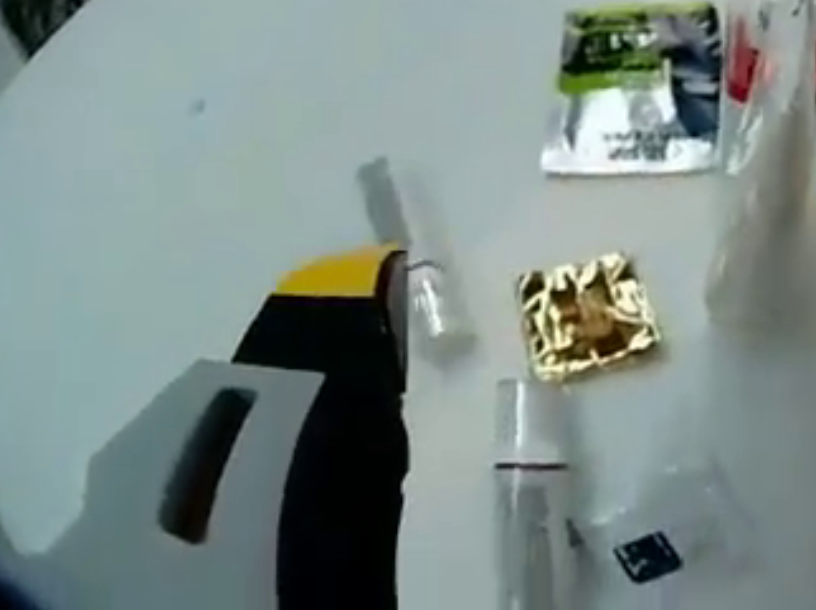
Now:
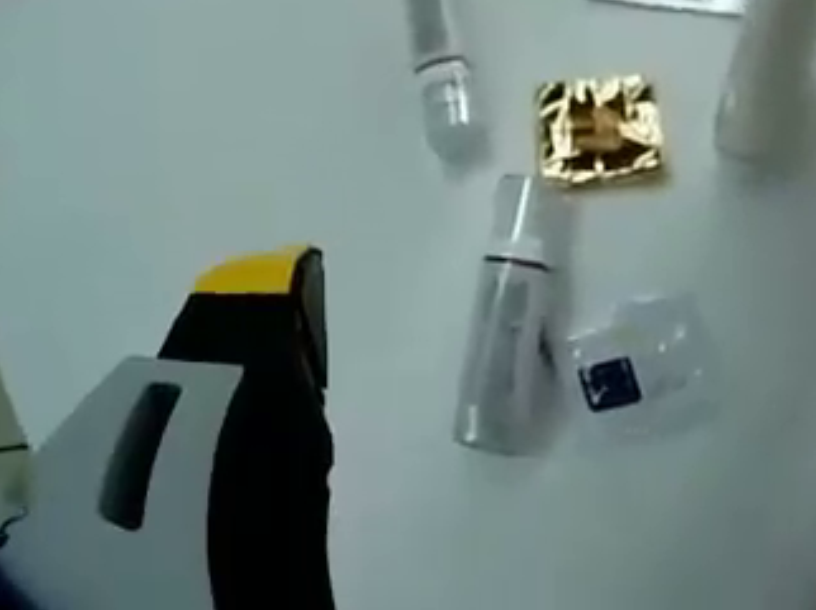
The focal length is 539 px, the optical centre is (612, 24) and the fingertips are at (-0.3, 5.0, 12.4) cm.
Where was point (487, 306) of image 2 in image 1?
[507, 510]
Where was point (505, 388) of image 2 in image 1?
[544, 582]
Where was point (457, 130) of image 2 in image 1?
[440, 339]
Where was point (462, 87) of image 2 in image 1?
[437, 294]
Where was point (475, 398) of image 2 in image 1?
[514, 590]
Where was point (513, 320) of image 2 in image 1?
[538, 521]
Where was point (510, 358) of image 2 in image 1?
[543, 556]
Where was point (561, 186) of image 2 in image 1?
[557, 379]
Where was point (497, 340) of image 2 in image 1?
[526, 541]
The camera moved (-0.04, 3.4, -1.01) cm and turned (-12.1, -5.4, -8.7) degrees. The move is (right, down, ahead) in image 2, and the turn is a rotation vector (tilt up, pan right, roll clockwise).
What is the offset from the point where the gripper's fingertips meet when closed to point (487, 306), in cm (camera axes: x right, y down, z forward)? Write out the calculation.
Match in image 1: (507, 510)
Lens distortion: too large to triangulate
Depth by eye ≈ 18.7 cm
Right of the camera ≈ -4.9 cm
Down from the camera ≈ 11.1 cm
From the fingertips = (right, down, depth) − fingertips = (-4.9, 11.1, 18.7) − (-0.3, 5.0, 12.4) = (-4.6, 6.1, 6.3) cm
Between the fingers? no
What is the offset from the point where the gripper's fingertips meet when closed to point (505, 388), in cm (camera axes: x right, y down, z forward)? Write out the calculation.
Match in image 1: (544, 582)
Lens distortion: too large to triangulate
Depth by eye ≈ 16.7 cm
Right of the camera ≈ -4.1 cm
Down from the camera ≈ 13.8 cm
From the fingertips = (right, down, depth) − fingertips = (-4.1, 13.8, 16.7) − (-0.3, 5.0, 12.4) = (-3.8, 8.8, 4.3) cm
Between the fingers? no
